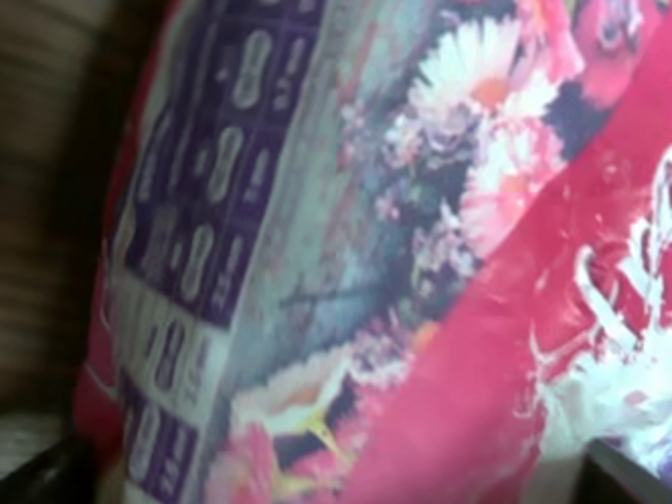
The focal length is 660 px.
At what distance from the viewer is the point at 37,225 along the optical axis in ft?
0.344

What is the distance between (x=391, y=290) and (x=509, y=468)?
0.028m

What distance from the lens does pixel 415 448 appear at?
2.98 inches

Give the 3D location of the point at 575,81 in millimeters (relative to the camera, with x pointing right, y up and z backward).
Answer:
(28, 20, -75)

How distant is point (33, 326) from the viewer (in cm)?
10.8

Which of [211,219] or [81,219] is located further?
[81,219]

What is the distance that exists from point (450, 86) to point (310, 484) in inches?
1.79

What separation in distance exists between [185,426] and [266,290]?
0.017 m

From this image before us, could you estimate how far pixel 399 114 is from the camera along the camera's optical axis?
67 mm

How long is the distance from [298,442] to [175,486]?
1.4cm

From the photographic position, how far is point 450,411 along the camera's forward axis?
2.99 inches

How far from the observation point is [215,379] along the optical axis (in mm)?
69

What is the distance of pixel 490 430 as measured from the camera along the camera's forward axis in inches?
3.07

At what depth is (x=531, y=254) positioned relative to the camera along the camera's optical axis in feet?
0.249

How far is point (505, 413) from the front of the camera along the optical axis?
7.8 cm

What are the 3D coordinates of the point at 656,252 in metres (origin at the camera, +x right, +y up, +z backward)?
(0.040, 0.000, -0.083)

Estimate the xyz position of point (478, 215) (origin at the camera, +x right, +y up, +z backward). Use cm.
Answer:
(1.6, 0.4, -7.3)

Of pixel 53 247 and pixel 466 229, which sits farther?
pixel 53 247

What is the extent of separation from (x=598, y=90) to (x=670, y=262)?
25 mm

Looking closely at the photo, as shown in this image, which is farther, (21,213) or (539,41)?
(21,213)

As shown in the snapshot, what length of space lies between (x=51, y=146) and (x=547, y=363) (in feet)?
0.263
